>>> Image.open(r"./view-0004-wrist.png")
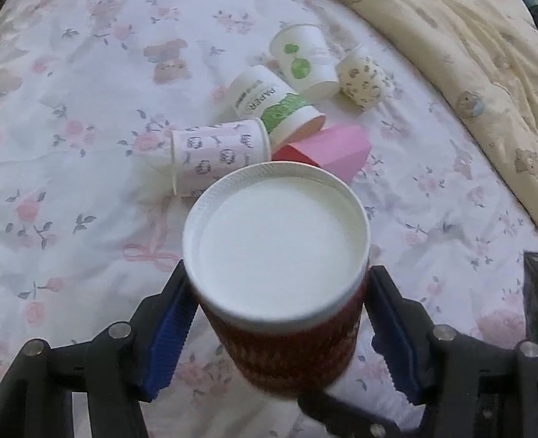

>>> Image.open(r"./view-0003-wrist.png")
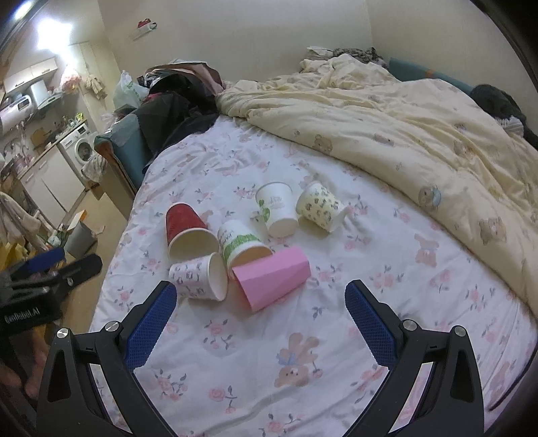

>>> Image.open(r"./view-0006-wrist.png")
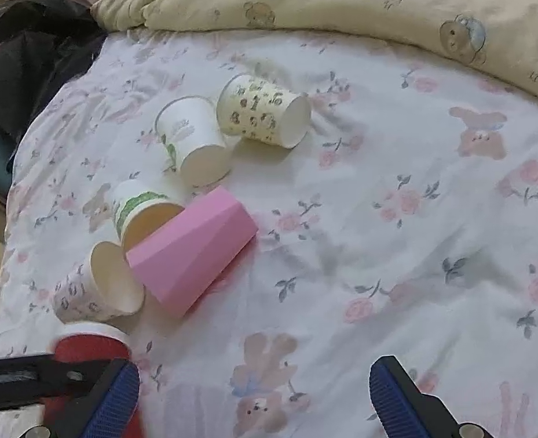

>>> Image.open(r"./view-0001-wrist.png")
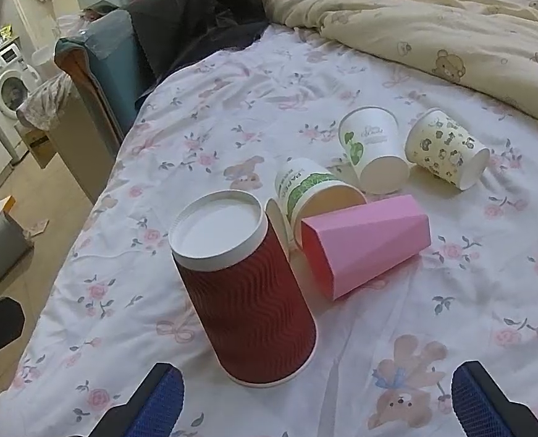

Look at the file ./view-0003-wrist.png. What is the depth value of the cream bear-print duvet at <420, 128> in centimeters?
About 40.9 cm
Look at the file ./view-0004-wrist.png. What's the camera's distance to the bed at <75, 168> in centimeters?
About 23.5 cm
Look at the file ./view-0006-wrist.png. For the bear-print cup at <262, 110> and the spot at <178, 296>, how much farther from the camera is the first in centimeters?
About 5.8 cm
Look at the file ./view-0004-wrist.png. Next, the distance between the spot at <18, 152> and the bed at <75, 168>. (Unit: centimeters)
About 5.9 cm
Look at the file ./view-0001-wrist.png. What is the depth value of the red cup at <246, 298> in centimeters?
About 21.7 cm
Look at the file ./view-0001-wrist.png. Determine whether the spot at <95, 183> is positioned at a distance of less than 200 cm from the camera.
Yes
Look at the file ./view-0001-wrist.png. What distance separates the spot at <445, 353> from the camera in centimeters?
About 23.9 cm
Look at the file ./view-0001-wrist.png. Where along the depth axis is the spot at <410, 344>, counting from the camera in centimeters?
About 25.3 cm
